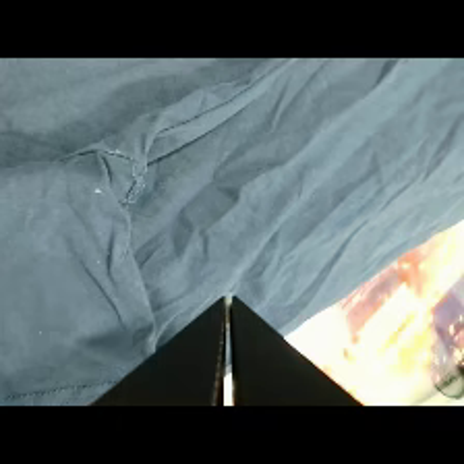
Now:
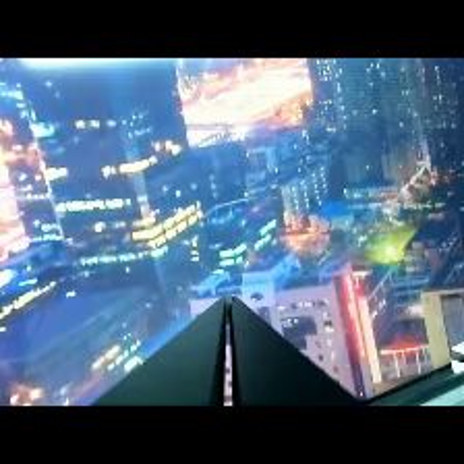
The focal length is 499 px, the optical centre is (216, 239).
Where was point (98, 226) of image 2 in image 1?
out of view
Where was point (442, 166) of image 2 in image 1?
out of view
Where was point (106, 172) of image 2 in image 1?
out of view
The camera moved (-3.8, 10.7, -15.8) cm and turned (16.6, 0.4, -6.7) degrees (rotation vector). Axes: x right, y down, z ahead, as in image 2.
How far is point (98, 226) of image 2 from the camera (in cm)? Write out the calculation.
Same point in image 1: out of view, so can't triangulate
Depth ≈ 37.4 cm
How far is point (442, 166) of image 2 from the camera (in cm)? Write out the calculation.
Same point in image 1: out of view, so can't triangulate
Depth ≈ 49.2 cm
